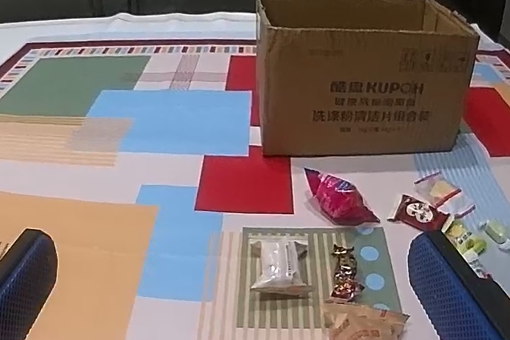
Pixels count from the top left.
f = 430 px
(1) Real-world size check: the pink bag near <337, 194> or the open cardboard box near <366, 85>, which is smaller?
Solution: pink bag
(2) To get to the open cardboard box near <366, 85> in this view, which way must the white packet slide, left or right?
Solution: right
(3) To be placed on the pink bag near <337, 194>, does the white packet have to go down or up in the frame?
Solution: up
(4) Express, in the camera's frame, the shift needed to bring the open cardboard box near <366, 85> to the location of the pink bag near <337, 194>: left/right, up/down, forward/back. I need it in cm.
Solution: 4.0 to the left, 10.4 down and 4.2 back
